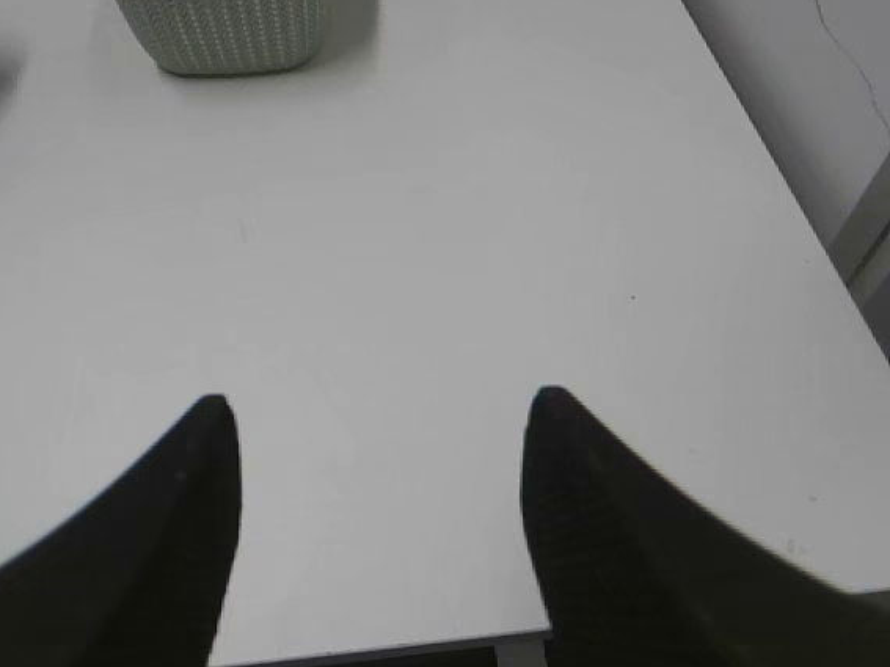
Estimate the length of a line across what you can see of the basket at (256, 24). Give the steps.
Real span ≈ 13.0 cm
Edges: (121, 8), (328, 8)
Span in pixels = 328 − 121 = 207 px
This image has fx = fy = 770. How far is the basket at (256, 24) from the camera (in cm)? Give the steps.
Depth = focal length × real span / span in pixels = 770 × 13.0 / 207 = 48.4 cm
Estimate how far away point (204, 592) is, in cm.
10.1
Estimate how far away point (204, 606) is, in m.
0.102
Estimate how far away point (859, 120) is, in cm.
44.8
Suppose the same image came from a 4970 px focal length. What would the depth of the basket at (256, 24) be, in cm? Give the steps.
Depth = focal length × real span / span in pixels = 4970 × 13.0 / 207 = 312.1 cm
